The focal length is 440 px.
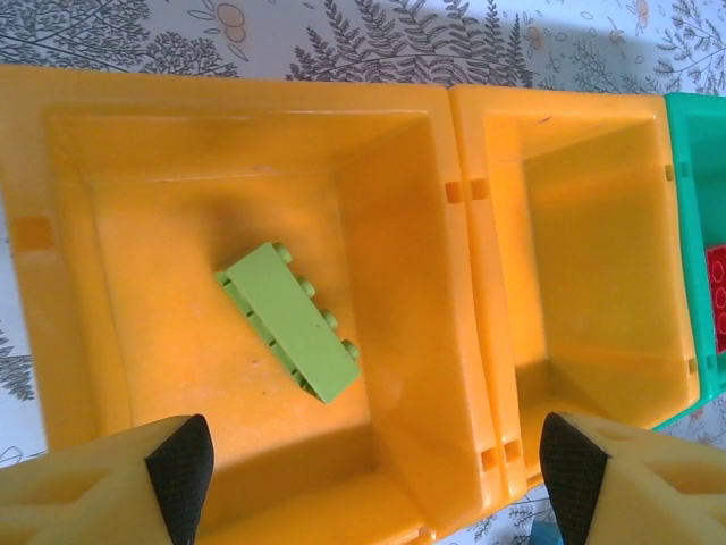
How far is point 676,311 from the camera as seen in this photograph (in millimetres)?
198

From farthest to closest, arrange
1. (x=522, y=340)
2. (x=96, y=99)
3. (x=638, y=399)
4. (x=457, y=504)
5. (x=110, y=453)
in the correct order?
(x=522, y=340) → (x=638, y=399) → (x=457, y=504) → (x=96, y=99) → (x=110, y=453)

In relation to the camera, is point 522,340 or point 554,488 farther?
point 522,340

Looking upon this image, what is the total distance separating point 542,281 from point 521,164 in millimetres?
69

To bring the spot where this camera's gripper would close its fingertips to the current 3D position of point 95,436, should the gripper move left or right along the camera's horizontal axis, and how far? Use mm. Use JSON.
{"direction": "left", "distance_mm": 64}

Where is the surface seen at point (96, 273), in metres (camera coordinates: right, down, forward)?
(-0.092, 0.000, 0.149)

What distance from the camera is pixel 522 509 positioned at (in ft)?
0.842

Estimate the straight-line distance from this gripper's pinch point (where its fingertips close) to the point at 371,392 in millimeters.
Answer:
111

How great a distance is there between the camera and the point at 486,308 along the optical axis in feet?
0.479

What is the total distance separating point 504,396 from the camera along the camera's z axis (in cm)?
14.8

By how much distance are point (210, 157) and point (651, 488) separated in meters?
0.152

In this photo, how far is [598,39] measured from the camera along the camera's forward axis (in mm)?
294

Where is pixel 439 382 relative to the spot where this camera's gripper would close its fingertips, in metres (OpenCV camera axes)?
(0.023, 0.003, 0.058)

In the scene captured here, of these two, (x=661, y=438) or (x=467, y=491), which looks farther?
(x=467, y=491)

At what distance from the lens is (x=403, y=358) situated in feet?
0.559

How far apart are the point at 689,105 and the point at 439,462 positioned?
0.194 metres

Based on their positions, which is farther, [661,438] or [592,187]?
[592,187]

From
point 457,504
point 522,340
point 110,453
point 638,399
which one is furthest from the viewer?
point 522,340

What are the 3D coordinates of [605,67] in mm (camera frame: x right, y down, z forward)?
(162, -140, 298)

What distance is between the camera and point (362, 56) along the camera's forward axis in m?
0.215

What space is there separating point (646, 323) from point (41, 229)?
0.770ft

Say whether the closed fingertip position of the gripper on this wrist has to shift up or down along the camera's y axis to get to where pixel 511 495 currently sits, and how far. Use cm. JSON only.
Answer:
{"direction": "down", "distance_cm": 4.1}

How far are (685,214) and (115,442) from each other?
23.1 cm

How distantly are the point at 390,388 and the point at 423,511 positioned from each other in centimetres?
4.9

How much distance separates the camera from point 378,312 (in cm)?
18.3

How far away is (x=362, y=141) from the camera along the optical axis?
159mm

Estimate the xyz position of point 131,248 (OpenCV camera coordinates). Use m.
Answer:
(-0.089, -0.010, 0.166)
